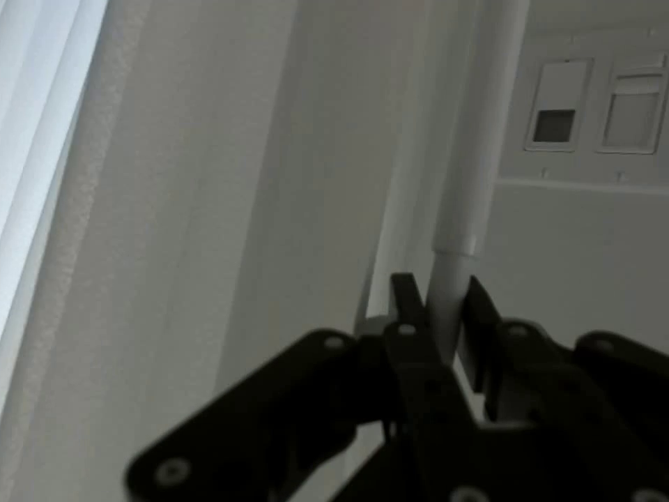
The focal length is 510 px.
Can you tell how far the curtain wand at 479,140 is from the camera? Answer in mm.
Looks like 147 millimetres.
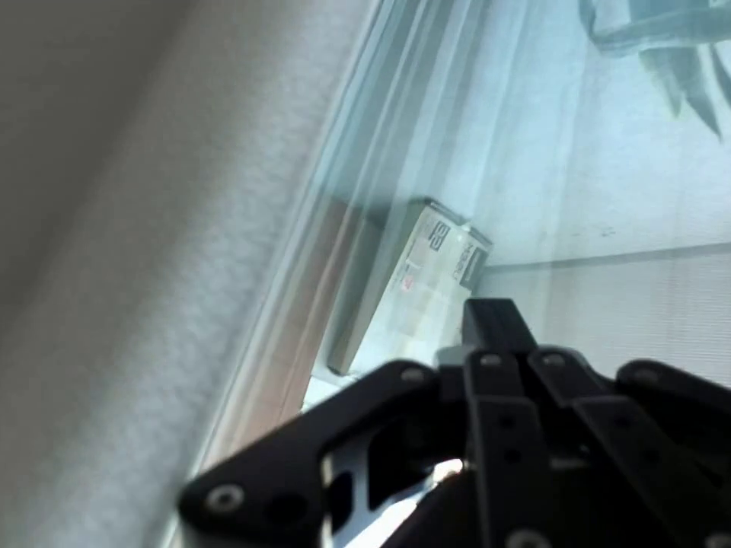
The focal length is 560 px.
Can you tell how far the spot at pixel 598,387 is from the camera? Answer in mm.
Looks like 117 millimetres.
